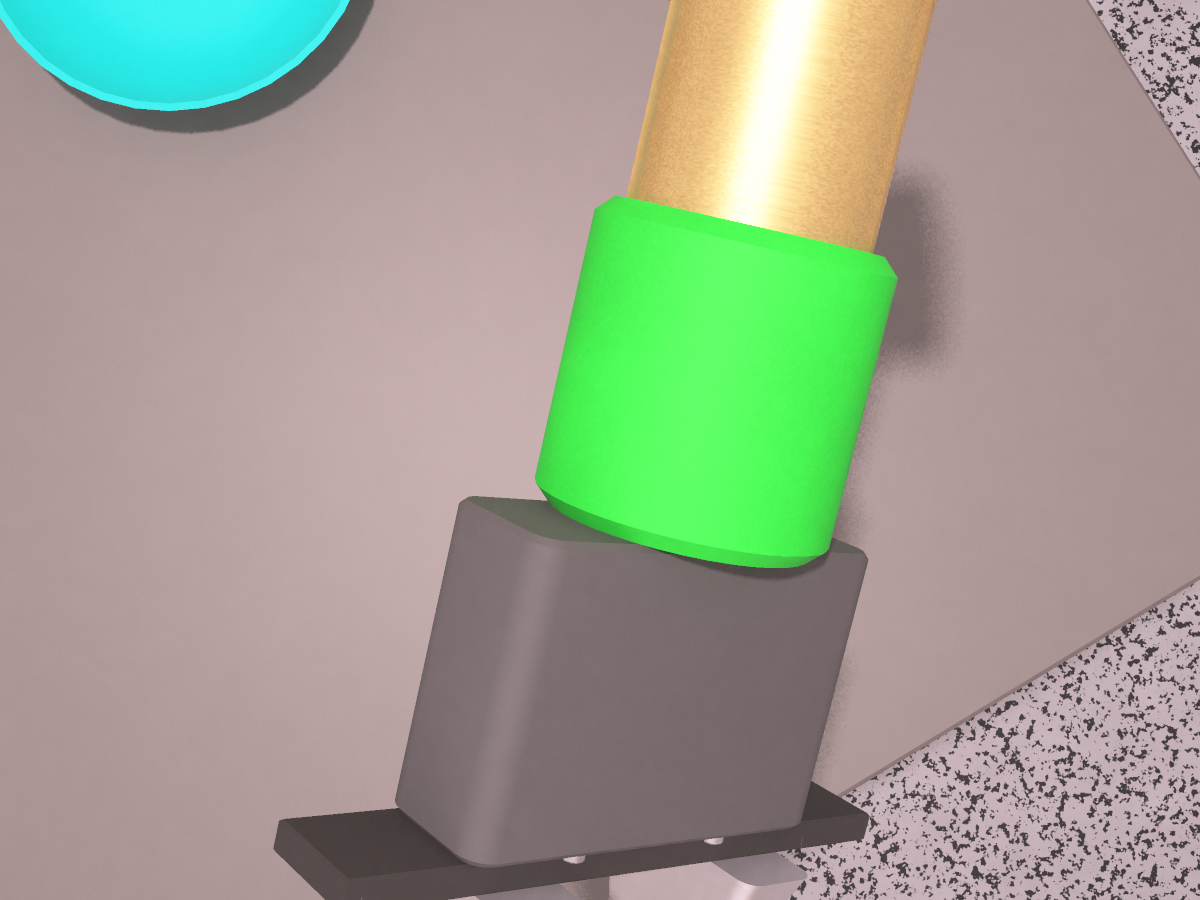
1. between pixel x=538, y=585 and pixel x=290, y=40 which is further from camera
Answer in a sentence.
I think pixel x=290, y=40.
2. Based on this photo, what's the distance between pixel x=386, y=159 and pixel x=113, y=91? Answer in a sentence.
It comes to 11.0 centimetres.
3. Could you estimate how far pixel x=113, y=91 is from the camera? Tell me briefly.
61.1 centimetres.
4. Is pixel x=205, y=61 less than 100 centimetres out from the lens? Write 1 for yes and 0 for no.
1
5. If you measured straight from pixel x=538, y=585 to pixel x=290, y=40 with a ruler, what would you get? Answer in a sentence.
It comes to 44.1 centimetres.
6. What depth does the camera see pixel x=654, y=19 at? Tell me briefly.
64.5 centimetres from the camera.
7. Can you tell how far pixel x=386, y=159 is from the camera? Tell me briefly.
Approximately 64.0 centimetres.
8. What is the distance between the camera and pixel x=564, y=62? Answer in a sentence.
I'd say 64.4 centimetres.
